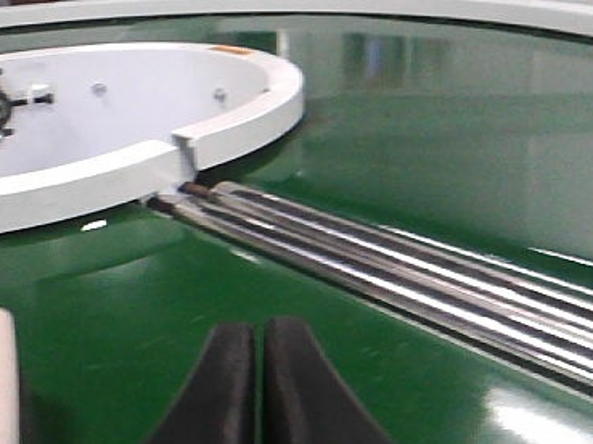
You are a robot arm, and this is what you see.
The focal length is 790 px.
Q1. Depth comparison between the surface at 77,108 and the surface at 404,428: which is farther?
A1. The surface at 77,108

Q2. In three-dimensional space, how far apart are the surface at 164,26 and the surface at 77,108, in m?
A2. 0.466m

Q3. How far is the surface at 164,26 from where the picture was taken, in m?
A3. 1.535m

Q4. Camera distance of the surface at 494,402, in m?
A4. 0.403m

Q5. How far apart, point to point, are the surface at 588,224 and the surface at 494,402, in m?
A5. 0.244m

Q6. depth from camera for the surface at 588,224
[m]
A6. 0.599m

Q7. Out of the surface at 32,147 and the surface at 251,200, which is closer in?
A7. The surface at 251,200

